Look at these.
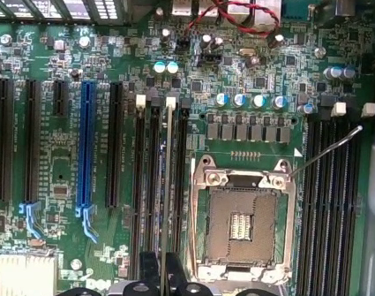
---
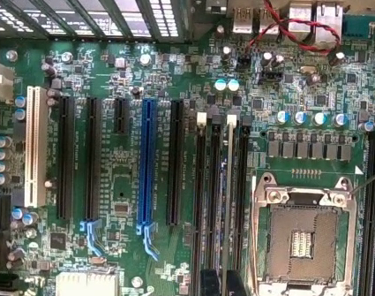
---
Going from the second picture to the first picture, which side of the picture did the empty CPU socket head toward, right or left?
left
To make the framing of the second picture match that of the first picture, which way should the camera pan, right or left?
right
